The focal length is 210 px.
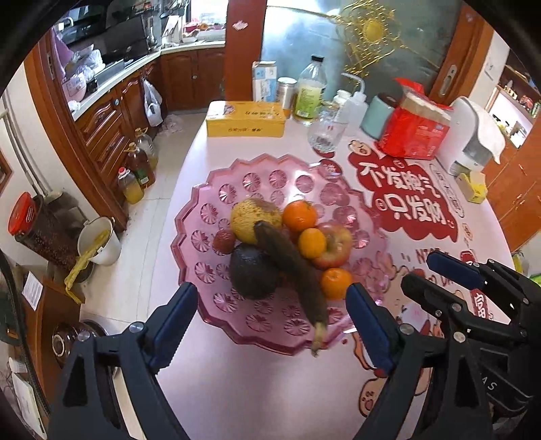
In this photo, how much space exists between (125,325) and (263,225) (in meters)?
1.058

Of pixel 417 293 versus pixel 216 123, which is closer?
pixel 417 293

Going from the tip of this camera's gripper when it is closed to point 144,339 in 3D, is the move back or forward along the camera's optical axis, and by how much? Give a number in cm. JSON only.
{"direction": "back", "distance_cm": 6.6}

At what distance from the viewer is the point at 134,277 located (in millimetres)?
934

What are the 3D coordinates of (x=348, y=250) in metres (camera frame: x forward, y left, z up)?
(0.252, -0.101, -0.027)

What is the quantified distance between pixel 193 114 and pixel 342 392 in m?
2.264

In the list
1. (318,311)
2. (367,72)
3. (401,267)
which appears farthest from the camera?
(367,72)

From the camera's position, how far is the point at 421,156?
1.657 ft

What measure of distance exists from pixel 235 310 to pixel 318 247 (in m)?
0.116

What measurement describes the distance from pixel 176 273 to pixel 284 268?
15.6cm

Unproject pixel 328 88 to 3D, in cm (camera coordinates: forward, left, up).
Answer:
(52.5, -18.6, 44.3)

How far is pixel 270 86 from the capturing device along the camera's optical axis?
469 mm

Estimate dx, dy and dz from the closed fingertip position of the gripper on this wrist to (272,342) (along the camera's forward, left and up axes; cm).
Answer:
(4.9, -0.4, -7.4)

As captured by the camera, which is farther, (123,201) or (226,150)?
(123,201)

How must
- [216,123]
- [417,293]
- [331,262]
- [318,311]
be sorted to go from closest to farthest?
[417,293] < [318,311] < [331,262] < [216,123]

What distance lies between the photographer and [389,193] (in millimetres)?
409

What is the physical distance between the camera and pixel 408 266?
1.040 feet

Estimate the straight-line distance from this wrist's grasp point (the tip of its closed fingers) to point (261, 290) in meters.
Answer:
0.092

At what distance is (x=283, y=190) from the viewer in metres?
0.329

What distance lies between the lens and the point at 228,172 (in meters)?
0.293

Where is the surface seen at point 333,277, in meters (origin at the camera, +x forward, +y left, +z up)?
(0.228, -0.075, -0.055)

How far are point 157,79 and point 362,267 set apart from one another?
2.034 m

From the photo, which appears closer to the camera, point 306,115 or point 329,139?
point 329,139

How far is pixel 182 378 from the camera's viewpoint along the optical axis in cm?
19.7

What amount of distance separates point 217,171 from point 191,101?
1925 millimetres

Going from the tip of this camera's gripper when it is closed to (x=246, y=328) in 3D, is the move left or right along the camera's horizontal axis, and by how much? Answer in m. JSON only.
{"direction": "left", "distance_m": 0.023}

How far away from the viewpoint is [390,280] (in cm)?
30.0
